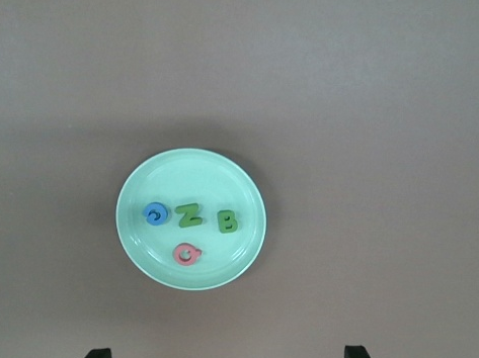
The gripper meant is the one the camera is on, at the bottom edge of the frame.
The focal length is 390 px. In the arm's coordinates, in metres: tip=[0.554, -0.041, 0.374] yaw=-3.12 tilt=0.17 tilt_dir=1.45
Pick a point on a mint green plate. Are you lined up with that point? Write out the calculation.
Mint green plate: pixel (176, 178)
Where the gripper would land: (249, 181)
Offset right in the picture ≈ -0.098 m
Offset up in the picture ≈ 0.000 m
Picture right, in the arm's axes = (cos(yaw), sin(yaw)) = (cos(-3.12), sin(-3.12)) = (-1.000, -0.022)
Picture up, in the arm's axes = (-sin(yaw), cos(yaw)) = (0.022, -1.000)
Move = offset right * picture right + offset up * picture up = -0.098 * (-1.000, -0.022) + 0.000 * (0.022, -1.000) = (0.098, 0.002) m
New position = tip + move = (0.554, -0.041) + (0.098, 0.002) = (0.652, -0.039) m
Length of the move = sqrt(0.098^2 + 0.002^2) = 0.098 m
Lined up (within 0.02 m)? 0.098 >= 0.02, so no
